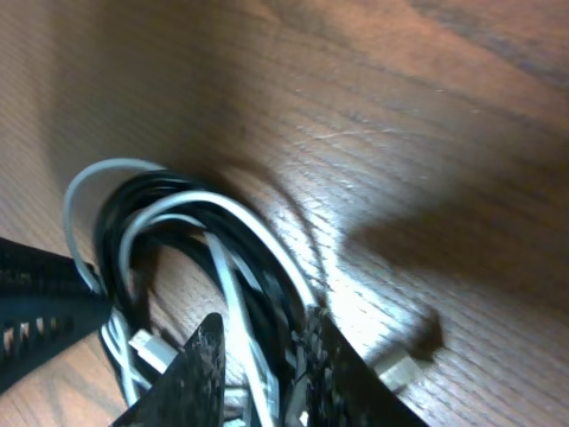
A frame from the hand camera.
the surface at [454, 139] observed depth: 10.3 cm.
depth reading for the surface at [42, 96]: 17.9 cm.
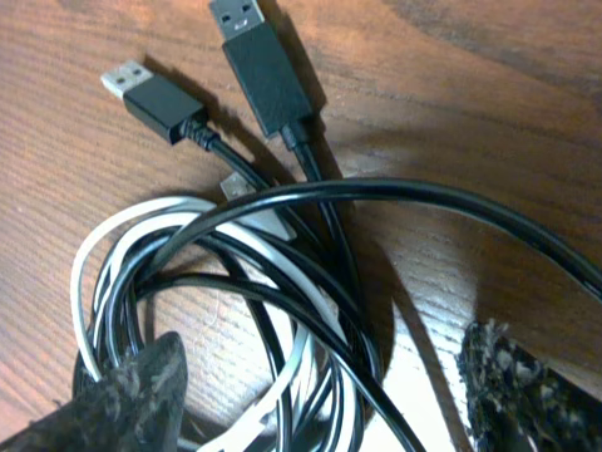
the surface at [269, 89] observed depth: 10.5 cm.
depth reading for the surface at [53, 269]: 17.1 cm.
